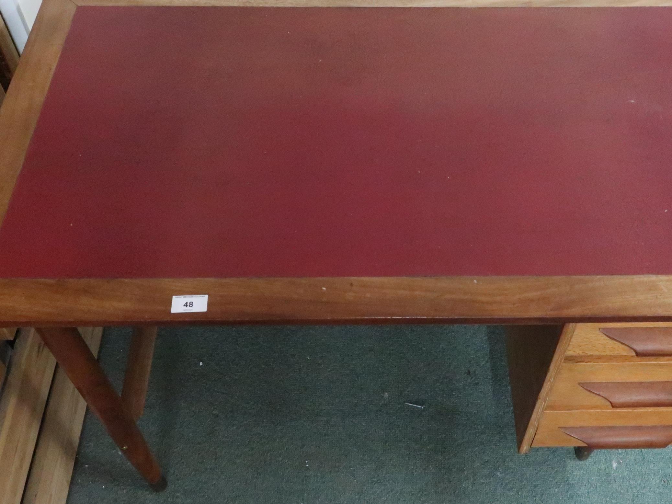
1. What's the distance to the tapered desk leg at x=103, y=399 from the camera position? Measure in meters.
Approximately 1.500 m.
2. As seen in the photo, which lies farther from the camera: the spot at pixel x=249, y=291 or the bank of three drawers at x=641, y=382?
The bank of three drawers at x=641, y=382 is further.
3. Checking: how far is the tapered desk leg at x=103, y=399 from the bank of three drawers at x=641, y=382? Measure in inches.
About 33.5 in.
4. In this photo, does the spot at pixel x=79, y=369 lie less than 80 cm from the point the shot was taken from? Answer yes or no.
No.
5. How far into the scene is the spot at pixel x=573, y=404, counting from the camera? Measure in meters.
The spot at pixel x=573, y=404 sits about 1.568 m away.
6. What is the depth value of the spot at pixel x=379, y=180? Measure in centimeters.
It's roughly 139.7 cm from the lens.
